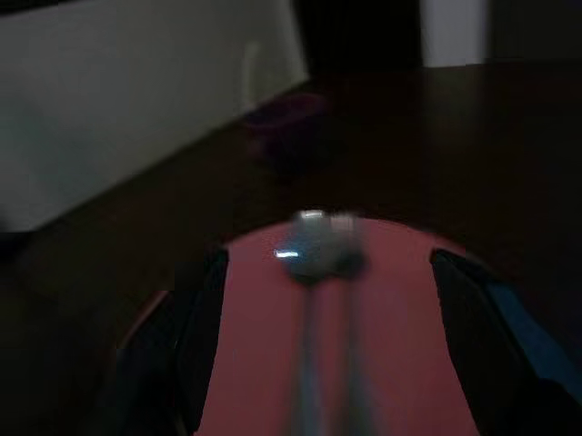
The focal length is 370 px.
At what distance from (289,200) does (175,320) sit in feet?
1.016

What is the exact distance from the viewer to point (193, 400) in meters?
0.074

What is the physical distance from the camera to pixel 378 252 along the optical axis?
24.3 centimetres

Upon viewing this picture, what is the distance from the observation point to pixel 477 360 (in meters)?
0.079

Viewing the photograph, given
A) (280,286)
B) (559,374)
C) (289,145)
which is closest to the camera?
(559,374)

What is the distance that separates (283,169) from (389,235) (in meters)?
0.195

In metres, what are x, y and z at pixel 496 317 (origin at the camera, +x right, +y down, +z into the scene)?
(0.041, 0.021, 0.073)

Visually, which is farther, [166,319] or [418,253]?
[418,253]

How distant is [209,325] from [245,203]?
320 millimetres

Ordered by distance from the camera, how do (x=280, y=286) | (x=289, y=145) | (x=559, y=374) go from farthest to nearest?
(x=289, y=145) → (x=280, y=286) → (x=559, y=374)

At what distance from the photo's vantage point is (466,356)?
85mm

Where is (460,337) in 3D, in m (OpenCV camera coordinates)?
(0.040, 0.029, 0.087)

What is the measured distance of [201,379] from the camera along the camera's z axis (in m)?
0.078

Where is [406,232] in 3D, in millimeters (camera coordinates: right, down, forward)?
(80, 13, 258)

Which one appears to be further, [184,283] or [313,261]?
[313,261]

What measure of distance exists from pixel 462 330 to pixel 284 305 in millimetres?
146

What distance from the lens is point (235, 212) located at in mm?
392

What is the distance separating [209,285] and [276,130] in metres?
0.329

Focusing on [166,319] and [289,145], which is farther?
[289,145]

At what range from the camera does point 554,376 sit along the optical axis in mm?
66

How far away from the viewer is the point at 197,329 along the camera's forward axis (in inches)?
3.03

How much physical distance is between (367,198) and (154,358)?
29.4 centimetres

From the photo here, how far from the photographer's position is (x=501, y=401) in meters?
0.071
